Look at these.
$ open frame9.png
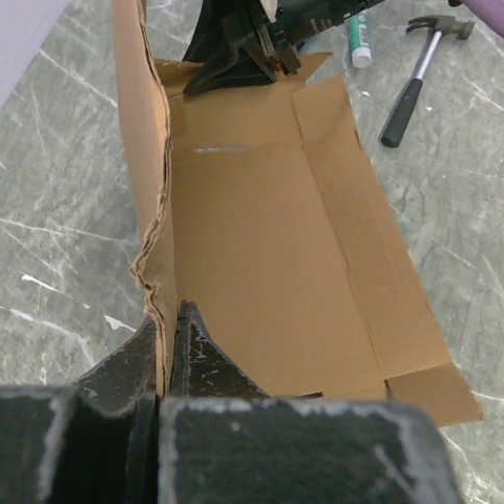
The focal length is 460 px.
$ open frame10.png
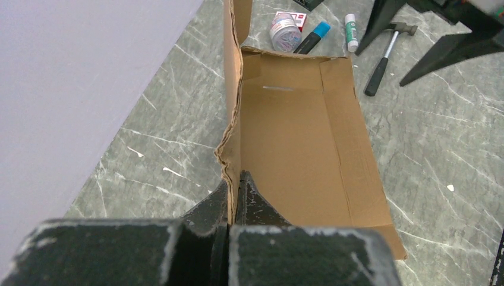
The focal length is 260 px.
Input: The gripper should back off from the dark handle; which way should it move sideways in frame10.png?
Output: left
